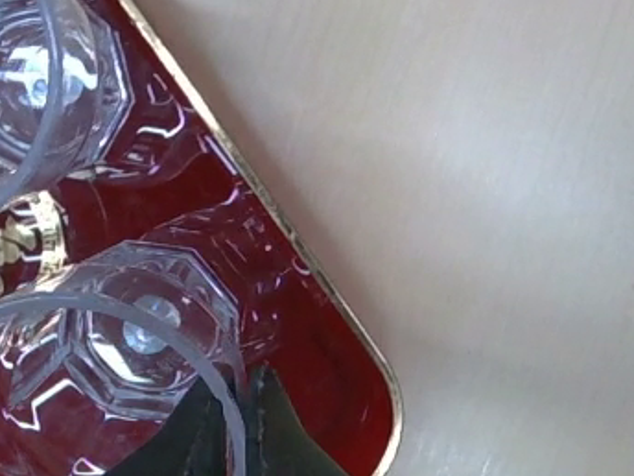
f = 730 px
**Question:** What is the Euclidean distance between the surface at (94, 334) and the surface at (21, 460)?
**Answer:** Around 4.7 centimeters, point to point.

**Question:** Quick one: depth of the surface at (94, 334)?
**Answer:** 18.3 centimeters, roughly.

**Question:** Say the depth of the surface at (295, 214).
**Answer:** I'd estimate 20.2 centimeters.

**Question:** How far does the surface at (244, 120) sit from the surface at (295, 214)?
**Answer:** Around 2.9 centimeters.

**Question:** Say which is more distant from the camera: the surface at (140, 325) or the surface at (529, 382).
**Answer:** Probably the surface at (529, 382).

